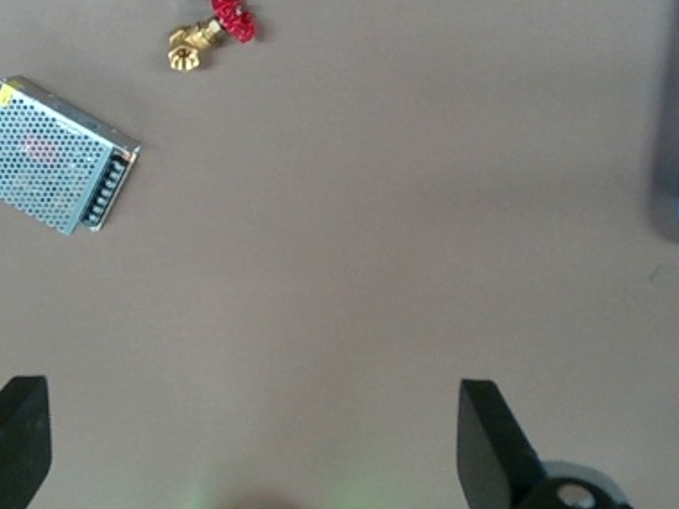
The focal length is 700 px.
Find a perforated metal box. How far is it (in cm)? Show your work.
Location: (47, 158)
Opposite edges: (21, 209), (77, 107)
Size in pixels = sqrt((77 - 21)^2 + (209 - 107)^2) = 116 px
Physical size: about 10.6 cm
Depth = focal length * physical size / size in pixels = 700 * 10.6 / 116 = 64.0 cm
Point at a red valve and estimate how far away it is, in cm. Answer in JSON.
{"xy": [229, 9], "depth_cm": 56.2}
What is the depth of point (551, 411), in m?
0.672
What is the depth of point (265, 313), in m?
0.668
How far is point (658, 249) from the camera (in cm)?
62.8
